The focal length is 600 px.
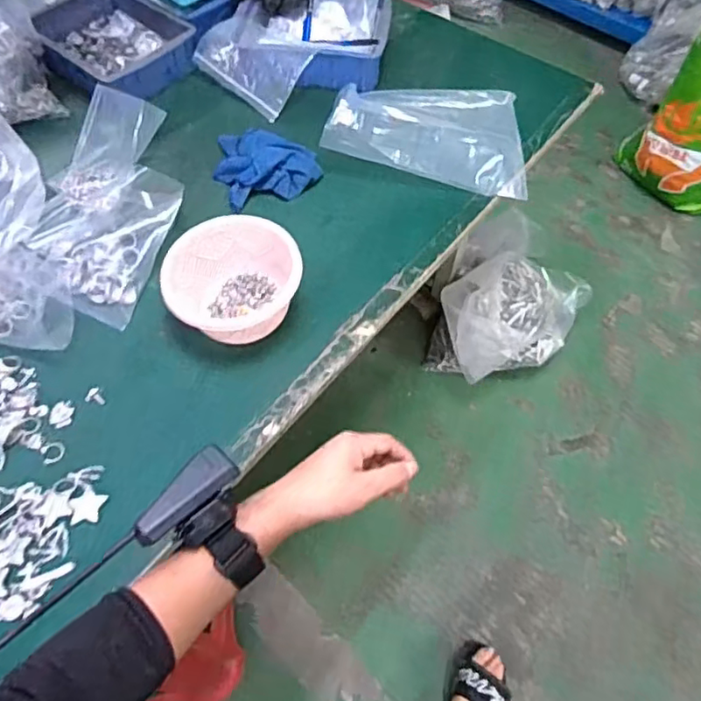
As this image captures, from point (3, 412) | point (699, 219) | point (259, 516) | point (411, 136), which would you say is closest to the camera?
point (259, 516)

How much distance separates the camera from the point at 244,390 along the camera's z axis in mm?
655

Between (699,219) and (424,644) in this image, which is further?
(699,219)

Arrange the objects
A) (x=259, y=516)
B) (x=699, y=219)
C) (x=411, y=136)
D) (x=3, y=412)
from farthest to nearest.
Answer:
(x=699, y=219) → (x=411, y=136) → (x=3, y=412) → (x=259, y=516)

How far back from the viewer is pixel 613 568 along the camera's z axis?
3.991 feet

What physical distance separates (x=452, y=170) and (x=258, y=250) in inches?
11.13

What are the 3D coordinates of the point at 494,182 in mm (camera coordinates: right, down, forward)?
(197, -230, 787)

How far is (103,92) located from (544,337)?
978 millimetres

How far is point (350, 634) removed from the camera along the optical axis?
1175mm

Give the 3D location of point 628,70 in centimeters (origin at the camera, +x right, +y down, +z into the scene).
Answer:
(88.3, -88.9, 178.5)

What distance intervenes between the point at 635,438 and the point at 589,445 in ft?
0.345

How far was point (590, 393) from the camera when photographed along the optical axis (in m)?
1.369

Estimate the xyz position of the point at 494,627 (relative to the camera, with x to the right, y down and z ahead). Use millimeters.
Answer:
(273, 511, 1172)

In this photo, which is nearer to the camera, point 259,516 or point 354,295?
point 259,516

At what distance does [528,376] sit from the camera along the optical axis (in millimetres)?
1380

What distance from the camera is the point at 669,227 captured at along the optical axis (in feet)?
5.212

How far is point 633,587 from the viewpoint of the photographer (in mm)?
1201

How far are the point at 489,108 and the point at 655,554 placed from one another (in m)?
0.938

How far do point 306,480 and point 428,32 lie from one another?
812mm

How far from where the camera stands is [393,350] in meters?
1.403

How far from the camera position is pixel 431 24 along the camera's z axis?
3.126ft

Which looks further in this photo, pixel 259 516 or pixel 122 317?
pixel 122 317

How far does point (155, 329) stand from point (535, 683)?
0.935 meters
